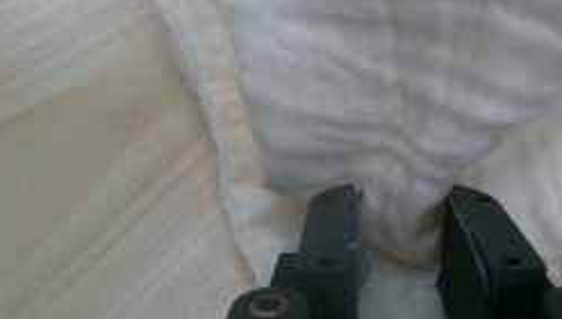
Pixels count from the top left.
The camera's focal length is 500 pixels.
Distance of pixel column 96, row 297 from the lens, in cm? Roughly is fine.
11 centimeters
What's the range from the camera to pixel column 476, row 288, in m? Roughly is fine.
0.07 meters
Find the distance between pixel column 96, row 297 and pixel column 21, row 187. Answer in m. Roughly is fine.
0.03 meters
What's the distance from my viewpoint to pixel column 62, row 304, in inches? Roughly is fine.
4 inches
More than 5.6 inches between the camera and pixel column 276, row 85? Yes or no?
no
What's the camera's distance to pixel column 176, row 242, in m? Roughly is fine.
0.12 meters
